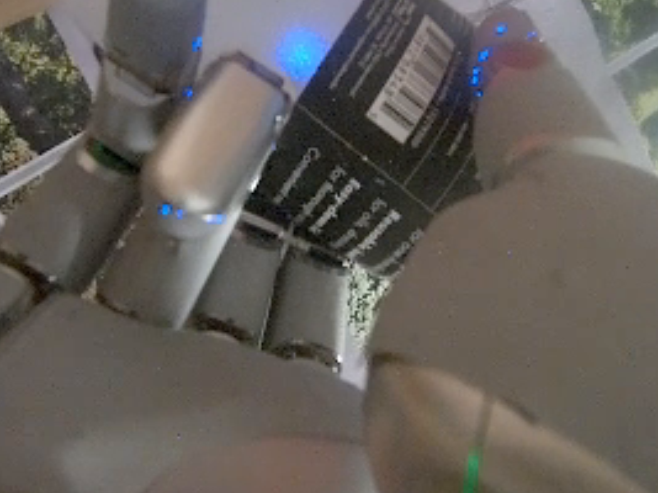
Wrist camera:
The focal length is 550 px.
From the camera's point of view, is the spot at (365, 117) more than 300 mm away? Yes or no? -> No
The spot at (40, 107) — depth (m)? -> 0.443 m
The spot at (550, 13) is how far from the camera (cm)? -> 57.2 cm
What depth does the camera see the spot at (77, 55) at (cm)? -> 44.5 cm
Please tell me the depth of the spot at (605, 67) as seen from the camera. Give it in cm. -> 59.7 cm
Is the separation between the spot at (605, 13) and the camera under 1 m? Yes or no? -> Yes
